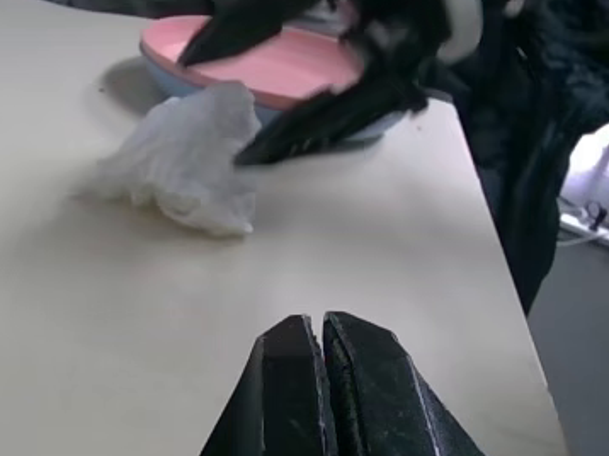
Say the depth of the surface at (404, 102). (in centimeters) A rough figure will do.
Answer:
30 cm
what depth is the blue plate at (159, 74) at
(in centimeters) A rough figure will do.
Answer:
41 cm
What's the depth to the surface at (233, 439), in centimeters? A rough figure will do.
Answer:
7 cm
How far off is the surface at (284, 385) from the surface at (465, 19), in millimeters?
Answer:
238 mm
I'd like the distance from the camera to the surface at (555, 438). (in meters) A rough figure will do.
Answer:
0.24 m
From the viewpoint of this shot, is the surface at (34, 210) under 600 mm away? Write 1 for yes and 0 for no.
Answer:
1
